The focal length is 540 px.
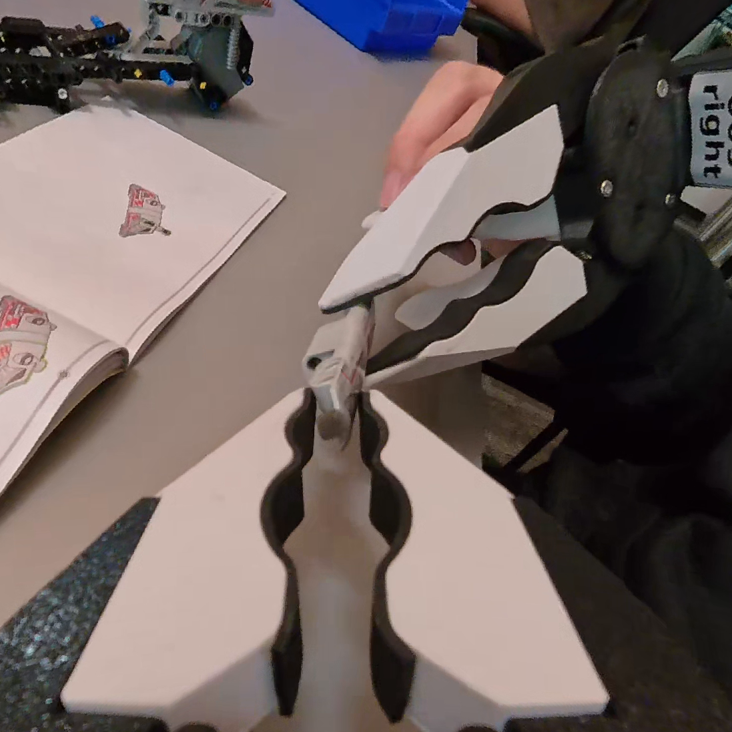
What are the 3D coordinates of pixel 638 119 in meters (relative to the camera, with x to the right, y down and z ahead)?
(0.097, -0.084, 0.217)

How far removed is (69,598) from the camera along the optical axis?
0.230ft

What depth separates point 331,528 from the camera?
0.21m

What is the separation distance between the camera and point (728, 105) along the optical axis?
0.691 feet

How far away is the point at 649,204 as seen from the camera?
0.749ft

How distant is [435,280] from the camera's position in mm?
400

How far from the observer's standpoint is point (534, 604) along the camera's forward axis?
0.239 ft

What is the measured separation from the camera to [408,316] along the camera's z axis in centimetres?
23.5

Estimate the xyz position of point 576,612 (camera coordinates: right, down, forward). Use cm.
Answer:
(2.9, 3.5, 7.2)

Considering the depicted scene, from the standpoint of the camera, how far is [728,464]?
0.25 metres

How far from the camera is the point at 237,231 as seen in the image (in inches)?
12.93

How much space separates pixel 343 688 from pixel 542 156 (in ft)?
0.63

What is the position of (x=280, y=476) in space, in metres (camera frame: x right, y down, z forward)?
(-0.016, 0.022, 0.098)
